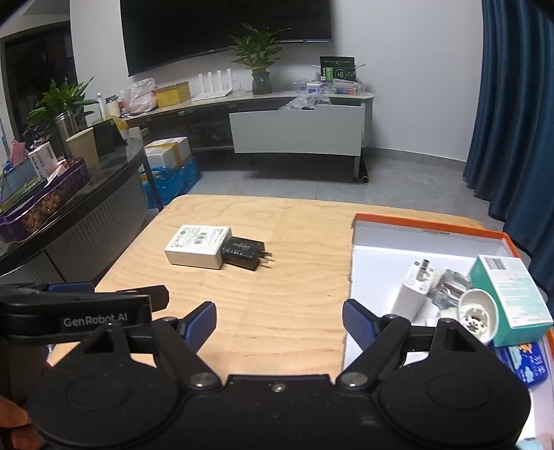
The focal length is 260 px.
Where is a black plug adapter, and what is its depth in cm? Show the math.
Position in the image: (244, 258)
Edges: (222, 249), (266, 258)
Size in pixels = sqrt((266 - 222)^2 + (258 - 249)^2) = 45 px
True size ≈ 5.4 cm
Depth = focal length * true size / size in pixels = 260 * 5.4 / 45 = 31.2 cm
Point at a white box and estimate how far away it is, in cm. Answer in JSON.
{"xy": [199, 245], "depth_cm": 31.0}
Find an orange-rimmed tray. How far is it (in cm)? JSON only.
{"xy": [381, 242], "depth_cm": 30.8}
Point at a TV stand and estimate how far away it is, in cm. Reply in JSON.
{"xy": [298, 128], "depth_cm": 102.9}
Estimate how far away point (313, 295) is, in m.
0.27
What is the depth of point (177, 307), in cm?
26.8
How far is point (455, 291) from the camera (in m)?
0.22
